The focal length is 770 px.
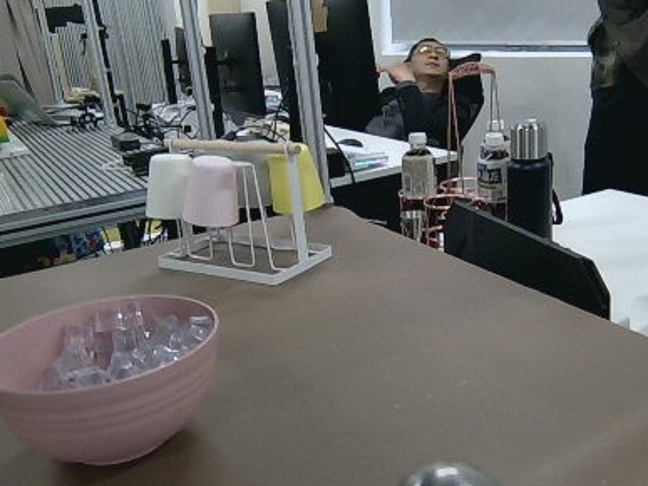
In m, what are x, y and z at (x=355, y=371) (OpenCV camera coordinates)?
(0.032, 0.128, 0.768)

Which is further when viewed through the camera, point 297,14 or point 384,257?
point 297,14

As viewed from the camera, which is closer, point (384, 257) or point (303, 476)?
point (303, 476)

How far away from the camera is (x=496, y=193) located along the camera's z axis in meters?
1.30

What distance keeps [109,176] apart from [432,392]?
61.48 inches

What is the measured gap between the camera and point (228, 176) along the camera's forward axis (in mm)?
1058

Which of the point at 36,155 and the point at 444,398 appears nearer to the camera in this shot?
the point at 444,398

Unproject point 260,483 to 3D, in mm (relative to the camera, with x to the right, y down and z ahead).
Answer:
(-49, 187, 602)

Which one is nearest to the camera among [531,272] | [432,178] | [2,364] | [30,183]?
[2,364]

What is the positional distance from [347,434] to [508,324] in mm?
261

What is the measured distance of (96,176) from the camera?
2106 millimetres

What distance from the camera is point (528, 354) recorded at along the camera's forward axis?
2.474 ft

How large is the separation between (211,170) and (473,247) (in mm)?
383

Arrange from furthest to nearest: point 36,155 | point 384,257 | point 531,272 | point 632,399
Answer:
point 36,155
point 384,257
point 531,272
point 632,399

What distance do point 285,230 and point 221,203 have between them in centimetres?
20.3

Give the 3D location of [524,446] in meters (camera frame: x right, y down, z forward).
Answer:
(0.161, 0.163, 0.605)

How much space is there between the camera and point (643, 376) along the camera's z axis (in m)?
0.69

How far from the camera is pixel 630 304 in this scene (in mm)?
1092

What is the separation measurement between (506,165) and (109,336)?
2.515 ft

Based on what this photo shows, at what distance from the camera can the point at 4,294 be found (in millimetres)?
1129

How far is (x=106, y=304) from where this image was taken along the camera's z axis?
2.518 ft

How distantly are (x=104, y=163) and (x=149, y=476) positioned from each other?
177.0 centimetres

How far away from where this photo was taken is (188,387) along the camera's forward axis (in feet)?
2.07
